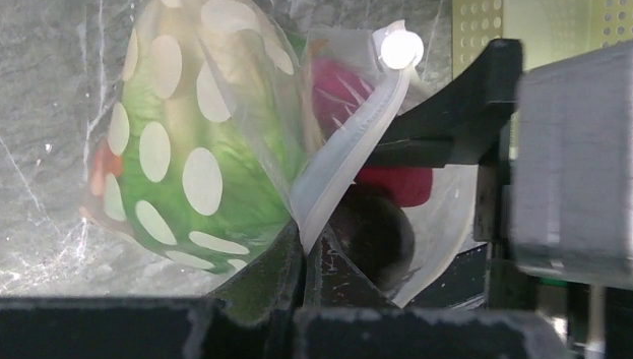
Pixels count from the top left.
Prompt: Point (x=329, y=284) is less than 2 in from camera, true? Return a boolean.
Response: False

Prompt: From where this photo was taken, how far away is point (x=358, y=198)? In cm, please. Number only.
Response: 23.4

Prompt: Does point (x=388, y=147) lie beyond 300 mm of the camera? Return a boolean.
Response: False

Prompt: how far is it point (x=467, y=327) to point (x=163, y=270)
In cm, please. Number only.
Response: 39.1

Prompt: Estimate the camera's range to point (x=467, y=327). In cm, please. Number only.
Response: 3.3

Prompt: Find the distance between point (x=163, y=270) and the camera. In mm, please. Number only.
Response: 389

